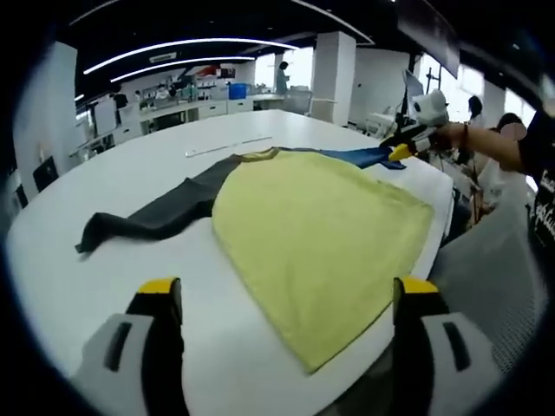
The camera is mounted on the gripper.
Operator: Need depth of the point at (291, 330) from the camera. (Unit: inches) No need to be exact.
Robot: 6 inches.
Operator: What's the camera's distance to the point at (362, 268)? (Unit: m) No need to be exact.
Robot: 0.20 meters.
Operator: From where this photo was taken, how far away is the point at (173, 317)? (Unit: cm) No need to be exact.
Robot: 6 centimeters.
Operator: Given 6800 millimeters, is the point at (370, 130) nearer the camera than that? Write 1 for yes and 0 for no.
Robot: 1
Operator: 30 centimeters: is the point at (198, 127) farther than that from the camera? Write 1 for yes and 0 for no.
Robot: 1
